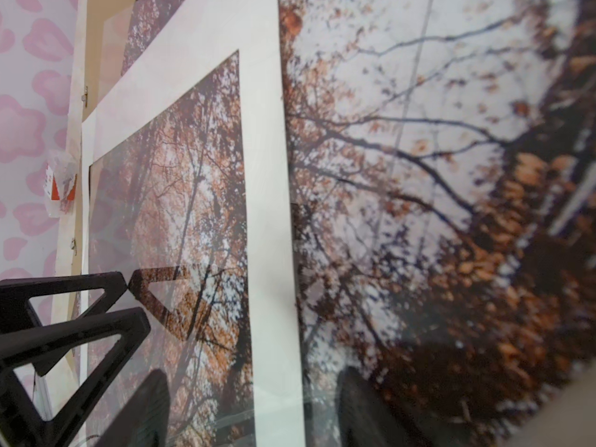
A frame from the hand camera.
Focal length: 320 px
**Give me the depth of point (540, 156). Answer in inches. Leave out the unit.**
3.0

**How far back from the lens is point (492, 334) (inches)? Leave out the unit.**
3.2

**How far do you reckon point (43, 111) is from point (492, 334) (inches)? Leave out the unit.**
22.9

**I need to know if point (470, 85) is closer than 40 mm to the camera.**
No

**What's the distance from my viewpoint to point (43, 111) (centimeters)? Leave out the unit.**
42.0

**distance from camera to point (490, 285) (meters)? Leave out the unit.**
0.082

